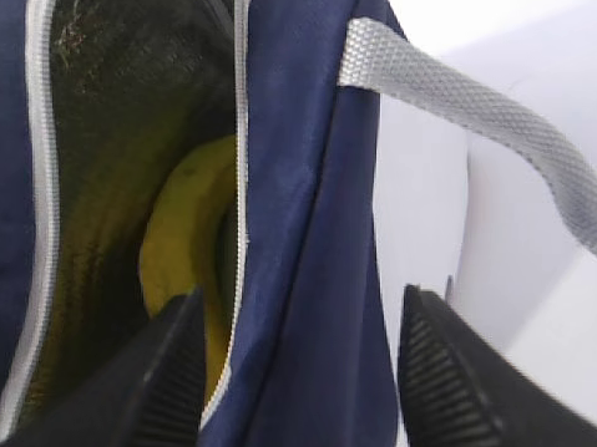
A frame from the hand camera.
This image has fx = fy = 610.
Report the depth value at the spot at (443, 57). 38.0 cm
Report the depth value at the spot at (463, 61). 37.3 cm
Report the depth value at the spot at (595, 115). 32.3 cm
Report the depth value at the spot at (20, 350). 20.2 cm
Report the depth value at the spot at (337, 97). 13.6 cm
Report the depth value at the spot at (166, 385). 9.3 cm
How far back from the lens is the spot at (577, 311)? 29.6 cm
